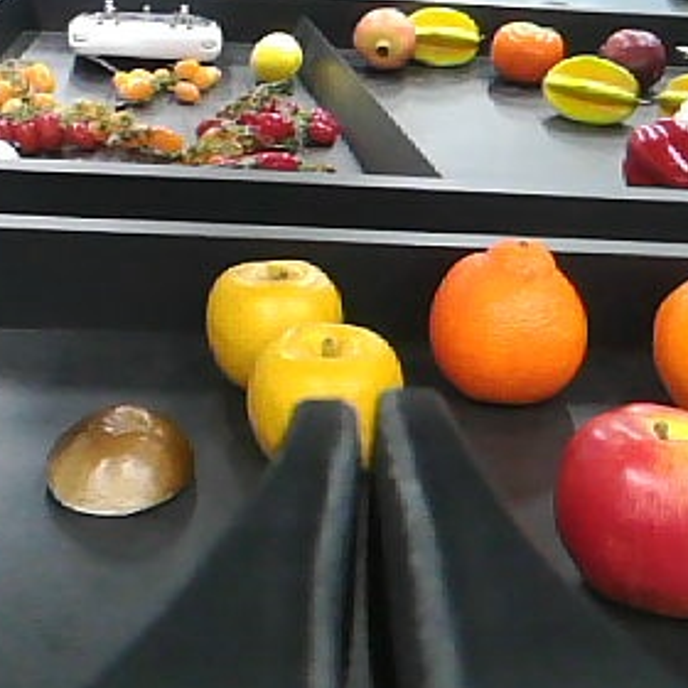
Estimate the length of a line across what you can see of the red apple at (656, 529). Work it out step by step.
Real span ~ 9.1 cm
Edges: (637, 607), (685, 412)
Apparent span = sqrt((685 - 637)**2 + (607 - 412)**2) = 201 px
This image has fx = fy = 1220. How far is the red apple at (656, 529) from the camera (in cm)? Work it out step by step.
Depth = focal length * real span / apparent span = 1220 * 9.1 / 201 = 55.2 cm
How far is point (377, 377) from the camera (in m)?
0.635
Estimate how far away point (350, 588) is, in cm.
8.5
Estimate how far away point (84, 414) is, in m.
0.686
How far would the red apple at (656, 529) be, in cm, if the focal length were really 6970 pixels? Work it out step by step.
Depth = focal length * real span / apparent span = 6970 * 9.1 / 201 = 315.6 cm
